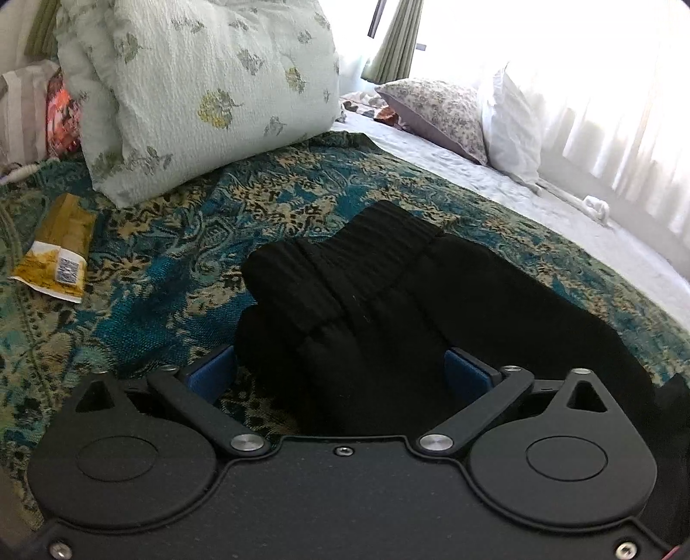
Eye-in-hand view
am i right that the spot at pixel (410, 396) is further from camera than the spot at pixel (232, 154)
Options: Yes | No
No
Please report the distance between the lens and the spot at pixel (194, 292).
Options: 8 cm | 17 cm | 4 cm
17 cm
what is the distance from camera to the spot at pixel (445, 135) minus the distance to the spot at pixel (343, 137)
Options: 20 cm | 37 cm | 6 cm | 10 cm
37 cm
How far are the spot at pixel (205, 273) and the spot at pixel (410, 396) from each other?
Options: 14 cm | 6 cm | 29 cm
14 cm
